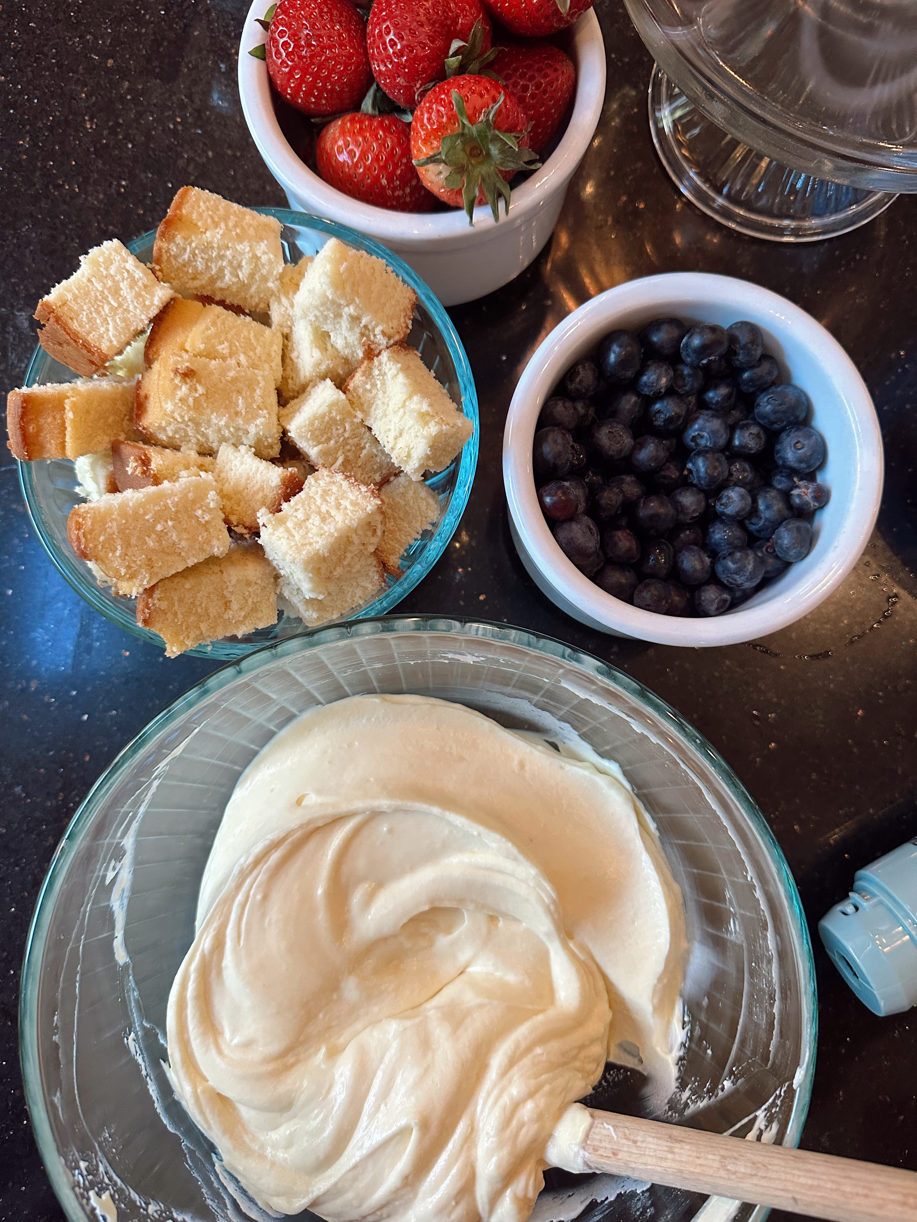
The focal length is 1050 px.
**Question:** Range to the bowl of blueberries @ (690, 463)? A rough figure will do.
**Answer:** Its depth is about 13 in.

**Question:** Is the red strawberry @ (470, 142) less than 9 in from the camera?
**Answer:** No.

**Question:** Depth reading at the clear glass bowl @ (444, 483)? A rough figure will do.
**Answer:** I'd estimate 13 in.

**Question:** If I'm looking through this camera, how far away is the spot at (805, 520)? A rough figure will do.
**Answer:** Somewhere near 13 in.

